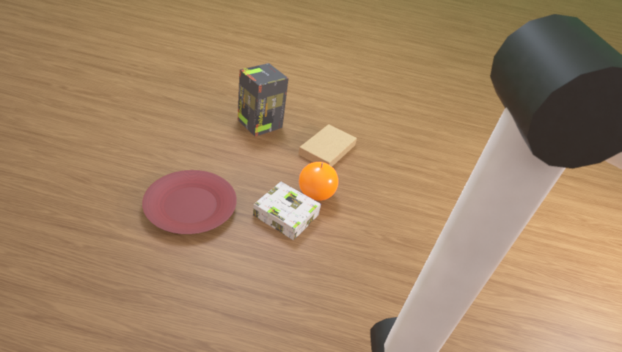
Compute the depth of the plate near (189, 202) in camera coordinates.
74.1 cm

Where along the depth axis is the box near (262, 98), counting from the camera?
86.1 cm

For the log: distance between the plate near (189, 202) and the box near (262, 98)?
25.6 cm

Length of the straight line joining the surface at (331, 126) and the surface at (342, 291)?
40.7 cm

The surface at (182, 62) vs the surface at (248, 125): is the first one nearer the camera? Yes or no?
No

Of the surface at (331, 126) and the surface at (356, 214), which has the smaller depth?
The surface at (356, 214)

